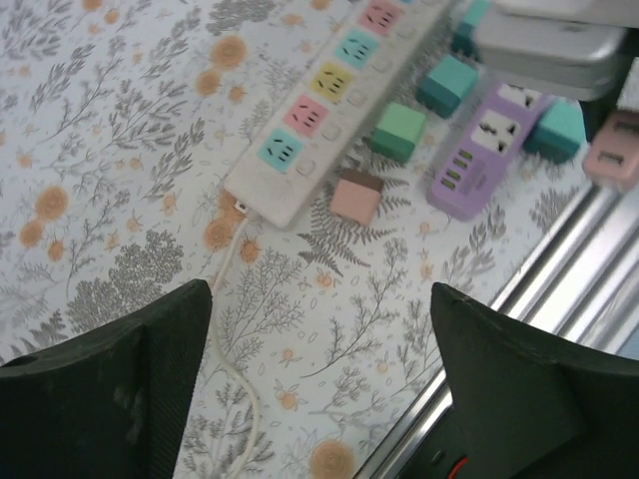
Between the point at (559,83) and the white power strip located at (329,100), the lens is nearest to the point at (559,83).
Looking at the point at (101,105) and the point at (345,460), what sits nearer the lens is the point at (345,460).
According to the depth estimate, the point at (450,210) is 14 inches from the camera.
